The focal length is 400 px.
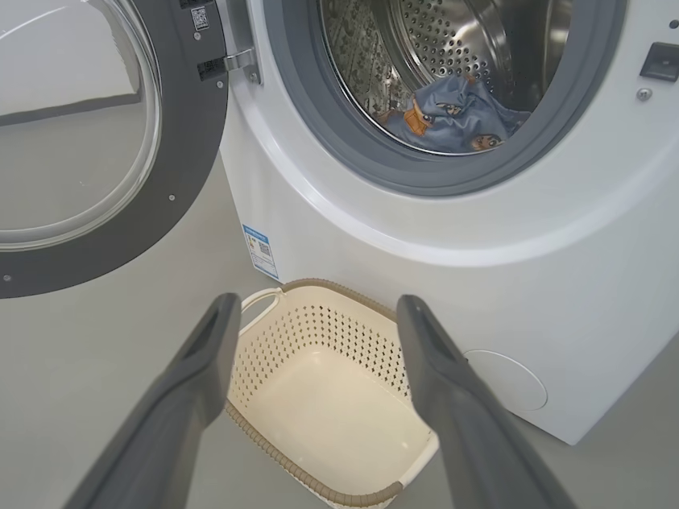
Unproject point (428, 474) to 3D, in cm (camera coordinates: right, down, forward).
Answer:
(11.7, 29.1, 51.3)

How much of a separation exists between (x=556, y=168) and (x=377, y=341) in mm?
331

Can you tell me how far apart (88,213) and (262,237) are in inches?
11.67

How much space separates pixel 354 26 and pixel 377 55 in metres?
0.07

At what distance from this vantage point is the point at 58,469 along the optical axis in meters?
0.53

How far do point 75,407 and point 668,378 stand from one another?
928mm

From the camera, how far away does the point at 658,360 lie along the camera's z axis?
62.5 cm

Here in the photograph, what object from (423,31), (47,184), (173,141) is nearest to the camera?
(47,184)

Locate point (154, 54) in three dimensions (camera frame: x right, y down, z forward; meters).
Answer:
(-0.191, -0.207, 0.400)

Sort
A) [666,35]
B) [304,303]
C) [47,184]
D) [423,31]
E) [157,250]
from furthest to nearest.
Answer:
[157,250], [423,31], [304,303], [47,184], [666,35]

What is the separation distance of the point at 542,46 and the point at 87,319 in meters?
0.92

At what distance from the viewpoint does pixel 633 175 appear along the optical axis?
0.31 m

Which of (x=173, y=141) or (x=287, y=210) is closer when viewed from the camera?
(x=173, y=141)

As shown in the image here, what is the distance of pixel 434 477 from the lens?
509 millimetres

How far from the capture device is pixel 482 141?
0.49 meters

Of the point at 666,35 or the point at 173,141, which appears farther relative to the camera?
the point at 173,141

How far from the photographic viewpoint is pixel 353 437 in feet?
1.82

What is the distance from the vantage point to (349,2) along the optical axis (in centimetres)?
65.4

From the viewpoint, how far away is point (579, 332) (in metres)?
0.41

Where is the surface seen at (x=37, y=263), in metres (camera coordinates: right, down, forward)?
(-0.346, 0.010, 0.422)

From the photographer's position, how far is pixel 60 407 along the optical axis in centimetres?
60.0

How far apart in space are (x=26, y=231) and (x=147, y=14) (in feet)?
0.86

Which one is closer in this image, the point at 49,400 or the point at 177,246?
the point at 49,400
